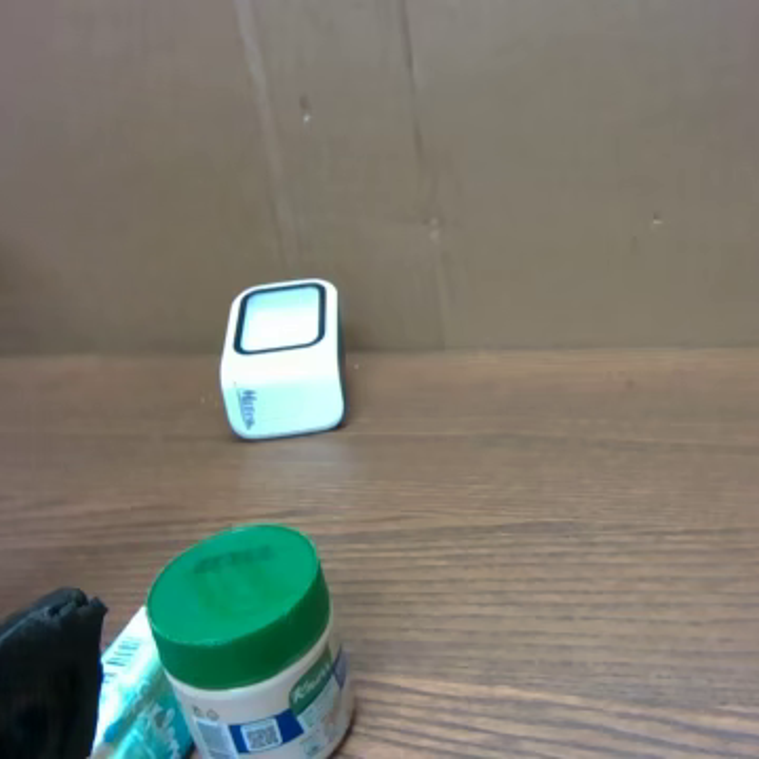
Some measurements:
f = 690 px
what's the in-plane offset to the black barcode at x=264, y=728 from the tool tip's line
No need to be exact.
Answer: 3 in left and 6 in down to line up with the black barcode at x=264, y=728.
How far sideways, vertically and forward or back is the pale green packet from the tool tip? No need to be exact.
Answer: The fingertips need to go 5 in left, 6 in down and 4 in forward.
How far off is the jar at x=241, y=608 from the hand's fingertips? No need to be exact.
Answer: The fingertips are 7 in from the jar at x=241, y=608.
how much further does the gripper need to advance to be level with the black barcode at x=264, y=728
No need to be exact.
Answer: I'd say 4 in.
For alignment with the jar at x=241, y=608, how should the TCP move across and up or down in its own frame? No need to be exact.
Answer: In the end effector's frame, pointing the fingers straight at the jar at x=241, y=608 calls for a shift of 3 in left and 4 in down.
